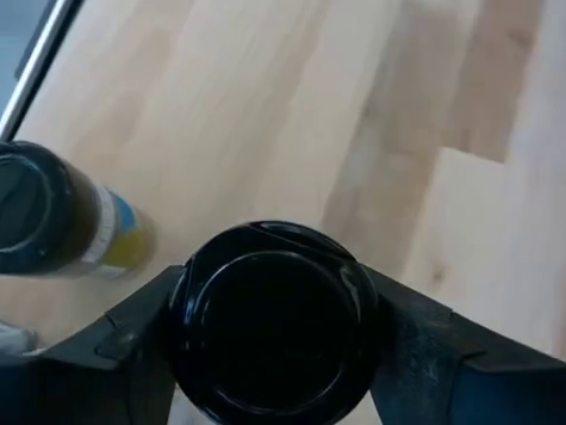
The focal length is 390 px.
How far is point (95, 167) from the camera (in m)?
0.233
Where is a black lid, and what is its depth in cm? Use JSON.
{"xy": [8, 204], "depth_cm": 12.2}
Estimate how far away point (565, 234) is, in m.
0.250
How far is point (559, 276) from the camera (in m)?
0.246
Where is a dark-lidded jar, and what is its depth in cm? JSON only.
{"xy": [35, 222], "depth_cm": 12.1}
